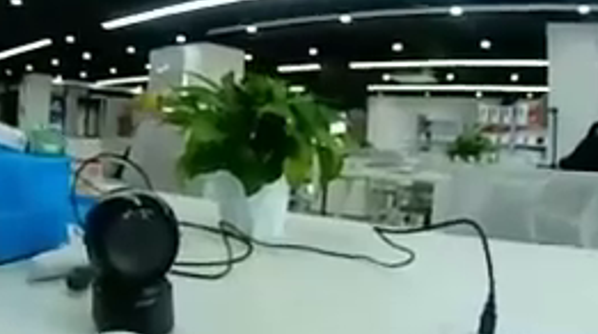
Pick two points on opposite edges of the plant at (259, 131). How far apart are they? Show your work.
True size ≈ 27.0 cm
Opposite edges: (186, 140), (334, 122)
Apparent size = √((334 - 186)² + (140 - 122)²) = 149 px
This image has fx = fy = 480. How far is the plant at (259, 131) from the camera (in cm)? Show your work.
Distance = focal length · true size / apparent size = 480 · 27.0 / 149 = 87.0 cm
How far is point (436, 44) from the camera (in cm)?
520.6
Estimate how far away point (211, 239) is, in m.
0.89
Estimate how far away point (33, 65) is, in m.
5.18
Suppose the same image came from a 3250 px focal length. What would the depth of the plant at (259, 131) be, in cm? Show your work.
Distance = focal length · true size / apparent size = 3250 · 27.0 / 149 = 588.9 cm
